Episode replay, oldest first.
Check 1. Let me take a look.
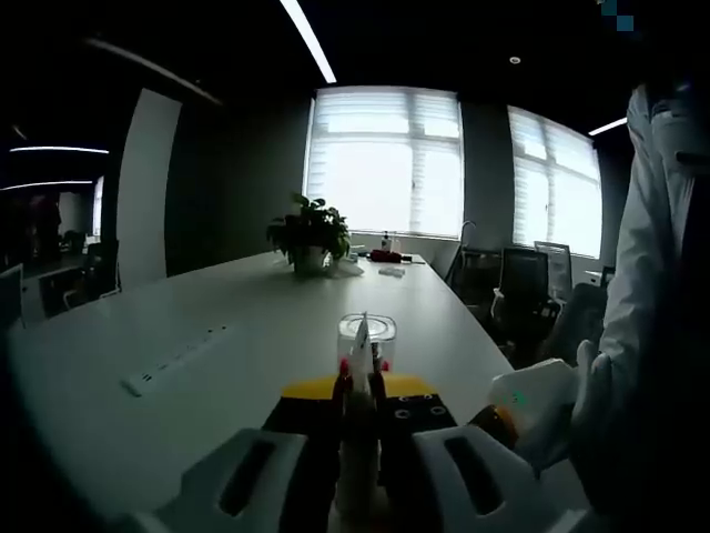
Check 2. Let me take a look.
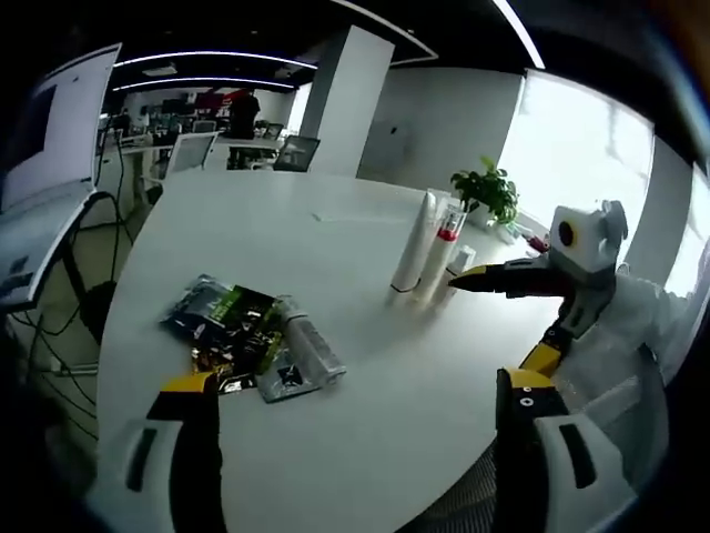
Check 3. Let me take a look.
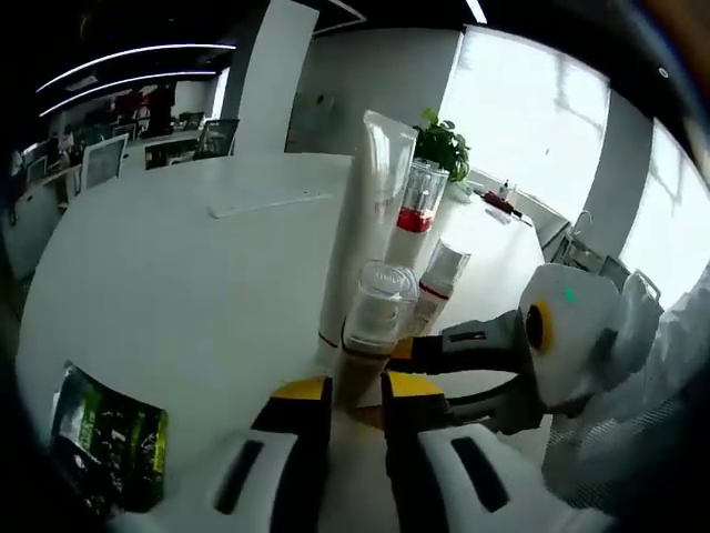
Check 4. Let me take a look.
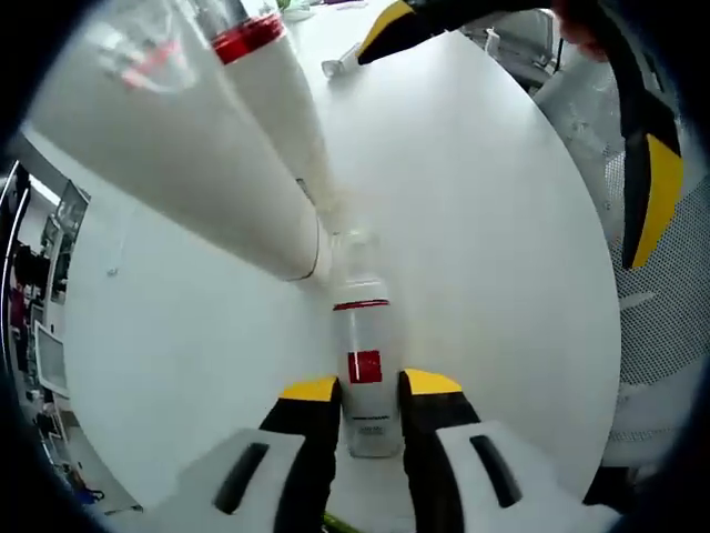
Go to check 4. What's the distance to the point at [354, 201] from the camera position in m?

0.16

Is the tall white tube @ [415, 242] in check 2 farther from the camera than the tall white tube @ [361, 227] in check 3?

Yes

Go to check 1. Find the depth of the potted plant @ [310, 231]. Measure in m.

0.98

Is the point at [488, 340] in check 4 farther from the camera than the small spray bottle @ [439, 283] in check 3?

No

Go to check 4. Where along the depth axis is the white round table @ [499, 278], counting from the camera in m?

0.13

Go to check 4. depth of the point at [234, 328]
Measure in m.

0.14

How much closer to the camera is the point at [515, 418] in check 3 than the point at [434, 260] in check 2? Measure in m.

0.26

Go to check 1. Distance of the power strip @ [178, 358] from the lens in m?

0.30

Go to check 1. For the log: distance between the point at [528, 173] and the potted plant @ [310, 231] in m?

2.67

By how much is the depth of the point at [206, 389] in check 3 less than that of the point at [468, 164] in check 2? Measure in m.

2.31

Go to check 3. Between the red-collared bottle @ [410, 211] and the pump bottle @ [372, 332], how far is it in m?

0.10

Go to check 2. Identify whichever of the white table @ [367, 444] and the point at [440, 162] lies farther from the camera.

point at [440, 162]

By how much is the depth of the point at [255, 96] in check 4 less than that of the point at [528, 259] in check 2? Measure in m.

0.15

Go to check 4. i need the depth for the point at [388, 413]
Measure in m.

0.09

